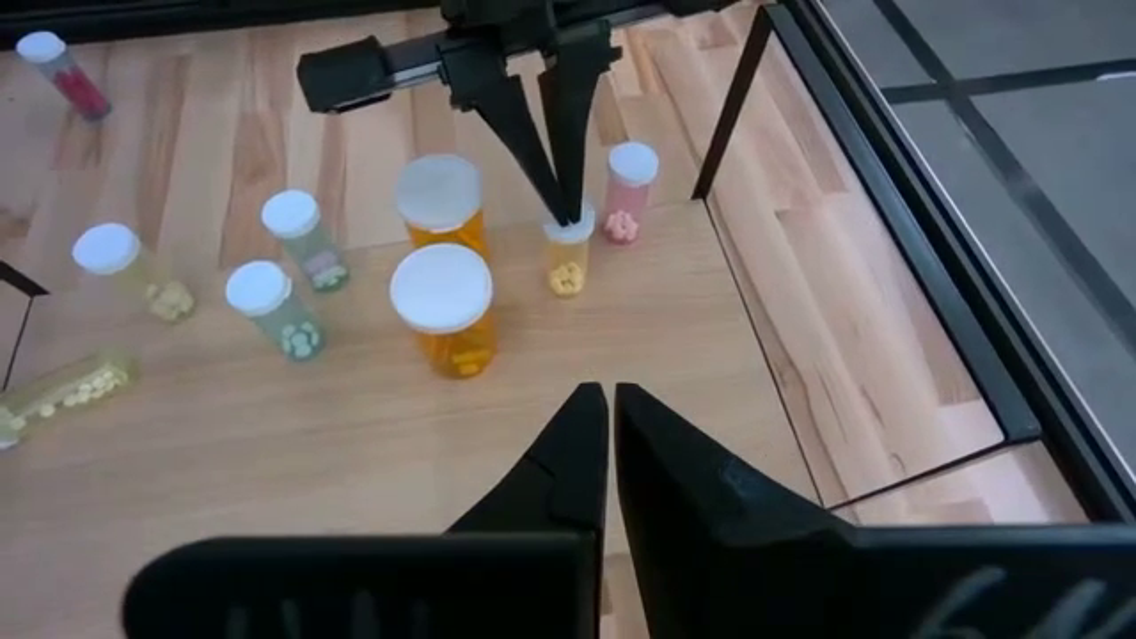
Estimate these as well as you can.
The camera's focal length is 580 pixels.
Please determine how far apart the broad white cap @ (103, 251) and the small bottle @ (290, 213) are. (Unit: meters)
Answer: Looks like 0.087 meters.
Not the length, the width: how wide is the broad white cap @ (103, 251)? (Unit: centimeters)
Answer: About 2.9 centimeters, judging by the image.
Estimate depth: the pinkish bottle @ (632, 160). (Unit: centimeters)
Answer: About 30.2 centimeters from the camera.
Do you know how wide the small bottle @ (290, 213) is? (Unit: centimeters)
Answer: 2.2 centimeters or so.
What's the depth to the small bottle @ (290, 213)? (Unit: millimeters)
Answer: Roughly 283 millimeters.
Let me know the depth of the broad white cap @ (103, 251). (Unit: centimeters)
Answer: The broad white cap @ (103, 251) sits about 27.1 centimeters away.
